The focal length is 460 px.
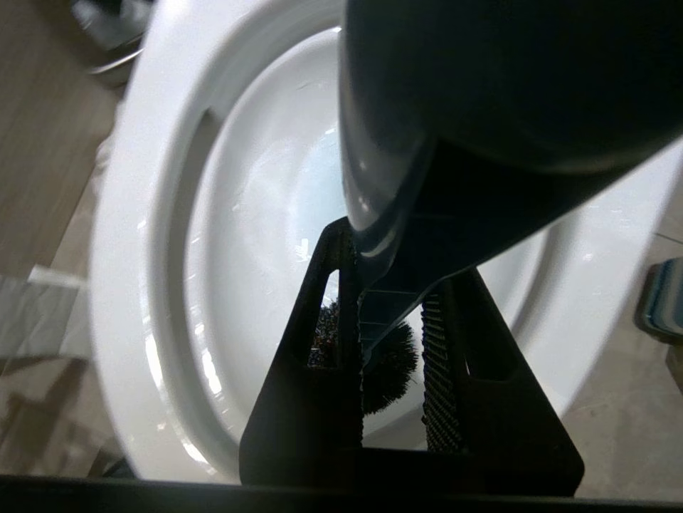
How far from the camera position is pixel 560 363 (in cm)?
29.3

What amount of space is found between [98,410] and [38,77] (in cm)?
50.0

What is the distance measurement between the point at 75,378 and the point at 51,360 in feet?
0.163

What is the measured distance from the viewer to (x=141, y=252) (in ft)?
1.028

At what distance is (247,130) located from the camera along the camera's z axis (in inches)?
15.94

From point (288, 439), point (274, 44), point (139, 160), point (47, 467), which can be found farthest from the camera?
point (47, 467)

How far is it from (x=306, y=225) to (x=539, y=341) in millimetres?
252

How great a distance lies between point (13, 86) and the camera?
58.7 centimetres

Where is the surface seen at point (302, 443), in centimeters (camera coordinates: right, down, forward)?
(-0.6, 2.9, 7.0)

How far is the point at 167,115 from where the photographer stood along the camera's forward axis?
32.4 cm

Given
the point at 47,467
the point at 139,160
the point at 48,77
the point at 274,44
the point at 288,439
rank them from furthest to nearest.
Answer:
the point at 47,467 > the point at 48,77 > the point at 274,44 > the point at 139,160 > the point at 288,439

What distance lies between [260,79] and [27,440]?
0.710 meters

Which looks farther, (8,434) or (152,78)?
(8,434)

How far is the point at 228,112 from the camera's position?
38.2 cm

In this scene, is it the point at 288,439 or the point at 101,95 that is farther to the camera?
the point at 101,95

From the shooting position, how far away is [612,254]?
0.295 meters

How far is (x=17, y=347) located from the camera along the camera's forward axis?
59.1cm

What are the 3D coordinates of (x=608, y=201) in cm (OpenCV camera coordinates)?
(17.5, -3.6, 29.7)

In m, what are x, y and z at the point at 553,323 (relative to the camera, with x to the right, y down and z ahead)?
(0.138, 0.044, 0.296)

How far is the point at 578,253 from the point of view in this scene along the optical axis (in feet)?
0.973

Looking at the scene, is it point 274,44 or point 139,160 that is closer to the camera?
point 139,160

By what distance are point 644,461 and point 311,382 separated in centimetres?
77.6

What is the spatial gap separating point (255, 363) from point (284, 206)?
15.4 cm
